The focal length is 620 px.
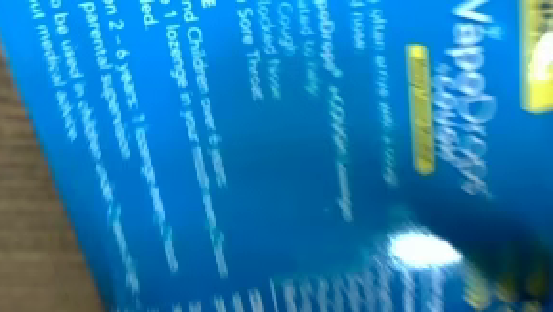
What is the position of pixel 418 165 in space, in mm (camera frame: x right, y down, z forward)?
(20, 1, 88)

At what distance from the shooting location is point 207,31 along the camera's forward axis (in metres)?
0.076

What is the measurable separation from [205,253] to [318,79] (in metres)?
0.031

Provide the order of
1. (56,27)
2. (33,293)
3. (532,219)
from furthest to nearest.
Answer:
(33,293) → (532,219) → (56,27)

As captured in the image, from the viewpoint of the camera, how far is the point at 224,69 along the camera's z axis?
0.078 m

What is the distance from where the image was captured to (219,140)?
8.3 centimetres

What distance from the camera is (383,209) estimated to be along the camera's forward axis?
0.091 meters

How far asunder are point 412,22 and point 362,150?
19 mm

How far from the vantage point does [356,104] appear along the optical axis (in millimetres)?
82

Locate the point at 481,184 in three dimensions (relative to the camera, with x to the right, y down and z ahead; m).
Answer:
(0.030, 0.004, 0.090)

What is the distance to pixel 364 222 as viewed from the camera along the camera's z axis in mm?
91

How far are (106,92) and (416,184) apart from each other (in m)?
0.044

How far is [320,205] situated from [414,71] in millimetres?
23

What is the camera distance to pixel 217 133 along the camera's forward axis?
8.2 cm

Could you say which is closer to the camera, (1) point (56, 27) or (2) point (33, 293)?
(1) point (56, 27)

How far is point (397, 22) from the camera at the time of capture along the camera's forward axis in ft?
0.254

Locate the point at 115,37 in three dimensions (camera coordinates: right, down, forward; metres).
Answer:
(-0.019, -0.015, 0.075)

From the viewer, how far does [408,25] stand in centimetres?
7.8

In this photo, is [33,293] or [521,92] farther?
[33,293]

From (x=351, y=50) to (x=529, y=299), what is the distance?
0.174 feet

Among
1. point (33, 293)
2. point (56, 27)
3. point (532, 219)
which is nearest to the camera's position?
point (56, 27)

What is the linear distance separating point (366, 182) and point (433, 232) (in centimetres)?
1.4
